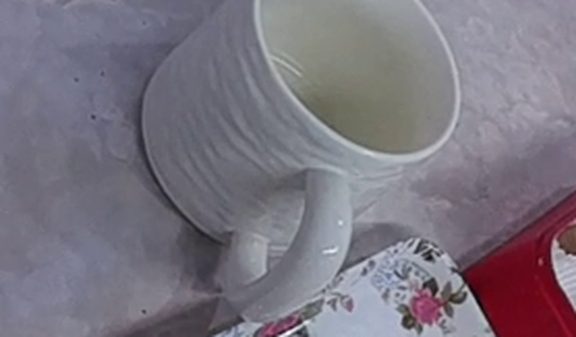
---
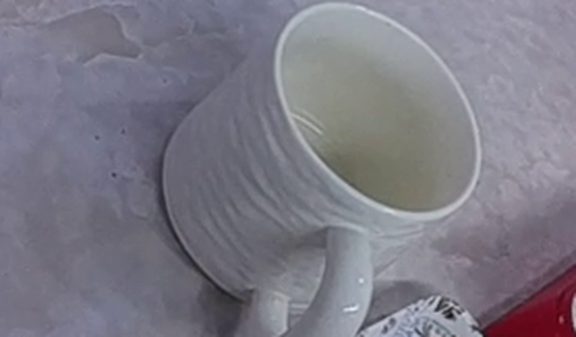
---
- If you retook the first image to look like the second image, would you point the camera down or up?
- Up
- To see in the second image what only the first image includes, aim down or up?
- Down
